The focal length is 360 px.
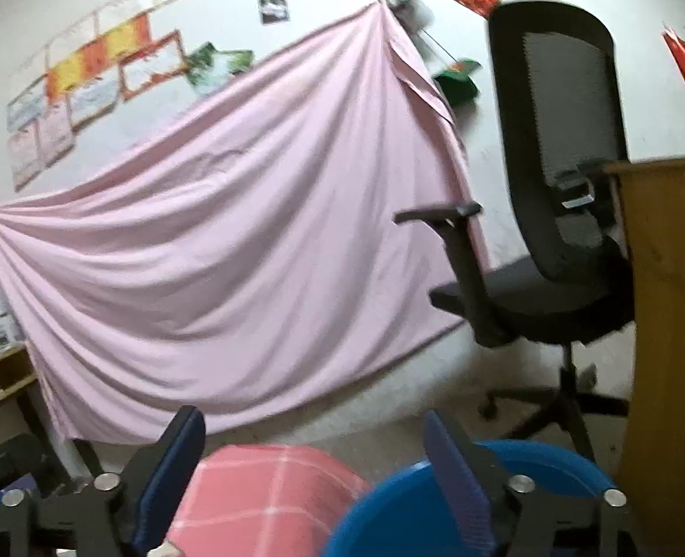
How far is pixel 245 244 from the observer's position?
1.049m

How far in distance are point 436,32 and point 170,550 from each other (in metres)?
1.478

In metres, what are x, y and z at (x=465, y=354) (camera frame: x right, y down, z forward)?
(0.437, 0.258, 1.177)

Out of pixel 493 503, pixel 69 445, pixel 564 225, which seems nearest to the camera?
pixel 493 503

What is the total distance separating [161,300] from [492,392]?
1.112m

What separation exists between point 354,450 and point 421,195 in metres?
0.869

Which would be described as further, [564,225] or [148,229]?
[148,229]

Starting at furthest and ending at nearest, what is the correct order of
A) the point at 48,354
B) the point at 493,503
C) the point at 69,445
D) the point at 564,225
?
1. the point at 69,445
2. the point at 48,354
3. the point at 564,225
4. the point at 493,503

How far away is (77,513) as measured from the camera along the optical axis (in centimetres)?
4.8

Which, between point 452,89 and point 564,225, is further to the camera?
point 452,89

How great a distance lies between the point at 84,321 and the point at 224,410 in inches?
24.17

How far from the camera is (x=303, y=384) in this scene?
3.661ft

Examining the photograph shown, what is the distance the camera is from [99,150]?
1.026 meters

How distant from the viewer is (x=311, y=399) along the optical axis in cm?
112.4

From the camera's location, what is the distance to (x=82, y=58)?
968 mm

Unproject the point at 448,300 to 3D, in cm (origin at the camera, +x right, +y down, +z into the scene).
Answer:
(23.6, 4.5, 76.9)

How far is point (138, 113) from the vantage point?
1.023 meters

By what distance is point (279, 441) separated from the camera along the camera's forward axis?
1.183m

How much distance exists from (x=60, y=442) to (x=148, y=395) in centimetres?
74.1

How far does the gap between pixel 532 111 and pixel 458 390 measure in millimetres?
1004

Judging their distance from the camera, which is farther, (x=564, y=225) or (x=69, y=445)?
(x=69, y=445)

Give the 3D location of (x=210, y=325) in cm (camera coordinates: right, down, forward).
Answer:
(-42.2, 14.8, 107.9)

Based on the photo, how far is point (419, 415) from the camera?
1.193 meters
